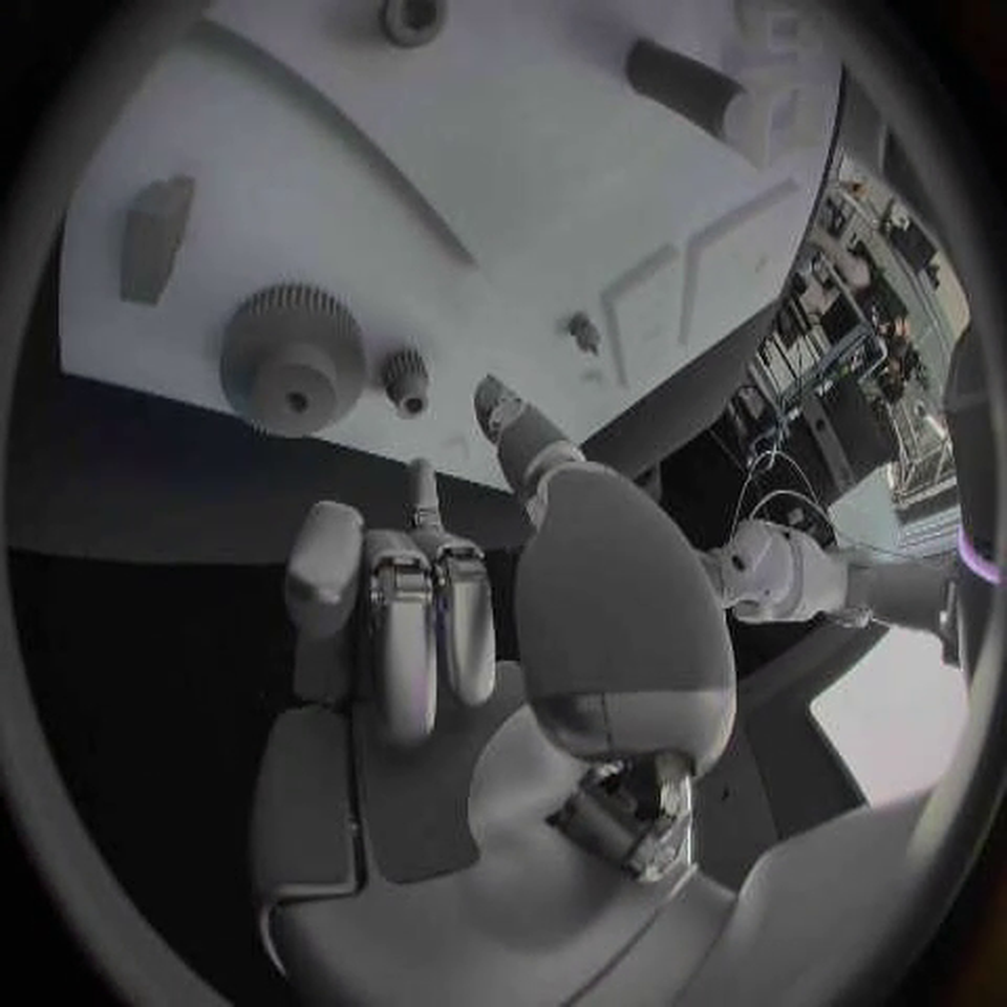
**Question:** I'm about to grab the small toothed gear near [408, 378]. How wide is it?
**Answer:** A gripper closing on the small toothed gear near [408, 378] needs an opening of about 2.0 centimeters.

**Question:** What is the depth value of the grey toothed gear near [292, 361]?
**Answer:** The z-distance from the camera to the grey toothed gear near [292, 361] is 7.7 centimeters.

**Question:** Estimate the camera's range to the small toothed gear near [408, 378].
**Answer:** The depth of the small toothed gear near [408, 378] is 11.8 centimeters.

